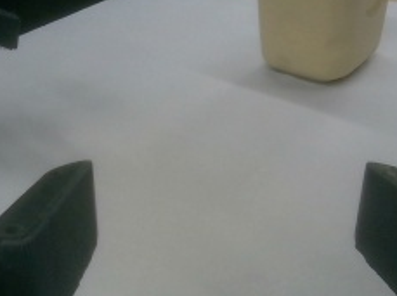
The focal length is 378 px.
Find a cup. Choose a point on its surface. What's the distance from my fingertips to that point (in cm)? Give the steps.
Where the fingertips would meet: at (221, 179), depth ≈ 11.2 cm
Cup: at (323, 9), depth ≈ 26.8 cm
Ahead = object depth - fingertip depth = 26.8 - 11.2 = 15.6 cm
Right of the fingertips ≈ 8.5 cm
Down from the fingertips ≈ -11.2 cm
Straight-line distance = √(ahead² + right² + down²) = √(15.6² + 8.5² + (-11.2)²) = 21.0 cm
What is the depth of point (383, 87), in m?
0.298
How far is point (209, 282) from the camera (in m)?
0.190
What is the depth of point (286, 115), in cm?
28.9
